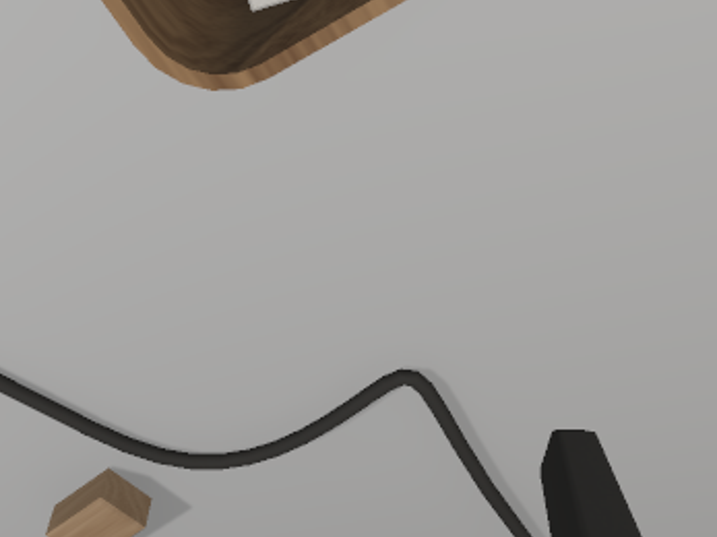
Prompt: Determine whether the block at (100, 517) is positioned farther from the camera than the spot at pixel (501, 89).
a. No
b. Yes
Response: b. Yes

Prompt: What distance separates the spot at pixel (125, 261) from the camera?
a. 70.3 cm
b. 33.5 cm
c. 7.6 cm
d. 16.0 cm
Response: b. 33.5 cm

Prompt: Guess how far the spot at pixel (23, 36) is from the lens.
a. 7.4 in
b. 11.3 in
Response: b. 11.3 in

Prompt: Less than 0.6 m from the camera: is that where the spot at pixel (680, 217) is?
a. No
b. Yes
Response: b. Yes

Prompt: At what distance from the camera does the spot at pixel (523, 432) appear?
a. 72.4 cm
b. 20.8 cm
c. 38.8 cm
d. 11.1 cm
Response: c. 38.8 cm

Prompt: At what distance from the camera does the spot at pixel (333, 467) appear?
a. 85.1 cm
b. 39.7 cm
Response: b. 39.7 cm

